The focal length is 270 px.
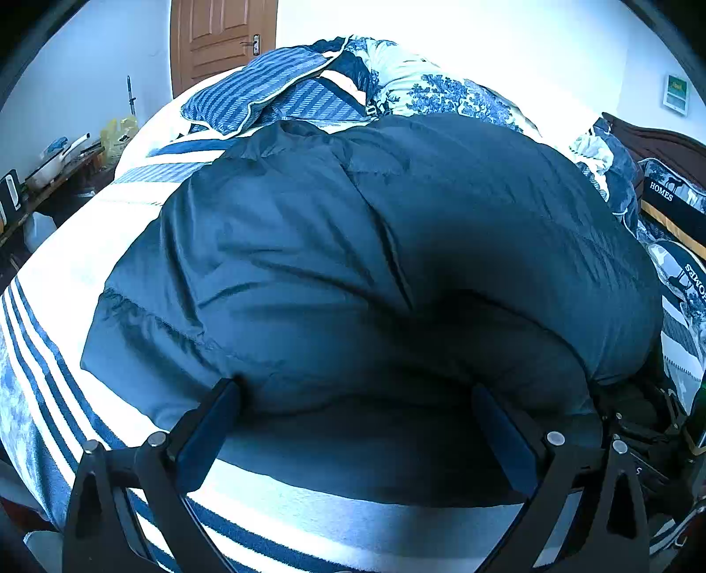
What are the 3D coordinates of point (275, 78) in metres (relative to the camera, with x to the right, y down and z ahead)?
(-0.213, -0.599, 0.508)

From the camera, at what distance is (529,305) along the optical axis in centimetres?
10.1

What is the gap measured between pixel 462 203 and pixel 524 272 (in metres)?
0.045

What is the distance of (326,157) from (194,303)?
103 millimetres

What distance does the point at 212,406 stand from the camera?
7.9 cm

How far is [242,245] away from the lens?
0.114 metres

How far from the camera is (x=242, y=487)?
11.4 cm

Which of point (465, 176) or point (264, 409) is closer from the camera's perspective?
point (264, 409)

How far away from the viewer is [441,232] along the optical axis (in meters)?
0.114

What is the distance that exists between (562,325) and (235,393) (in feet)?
0.480

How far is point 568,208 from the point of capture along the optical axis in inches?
4.64

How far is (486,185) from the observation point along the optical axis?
12.3 centimetres

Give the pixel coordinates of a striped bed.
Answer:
(65, 273)

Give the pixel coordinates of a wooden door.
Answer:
(212, 35)

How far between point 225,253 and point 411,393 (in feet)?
0.334

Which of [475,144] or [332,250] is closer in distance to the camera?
[332,250]

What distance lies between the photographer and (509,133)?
0.141m

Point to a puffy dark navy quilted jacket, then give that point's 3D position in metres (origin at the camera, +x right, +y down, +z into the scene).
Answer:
(396, 246), at (0.018, -0.024, 0.114)

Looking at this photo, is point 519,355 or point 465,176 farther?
point 465,176

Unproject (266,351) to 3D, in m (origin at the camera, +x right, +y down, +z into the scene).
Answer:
(-0.035, 0.019, 0.101)
